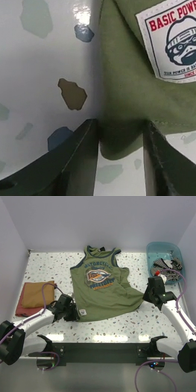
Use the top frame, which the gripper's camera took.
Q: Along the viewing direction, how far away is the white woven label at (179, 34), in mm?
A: 123 mm
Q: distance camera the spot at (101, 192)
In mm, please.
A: 181 mm
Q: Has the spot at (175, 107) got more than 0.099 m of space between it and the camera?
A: Yes
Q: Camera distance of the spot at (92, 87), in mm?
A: 144 mm
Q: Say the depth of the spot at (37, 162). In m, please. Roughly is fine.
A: 0.09 m
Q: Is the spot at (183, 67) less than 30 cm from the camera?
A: Yes
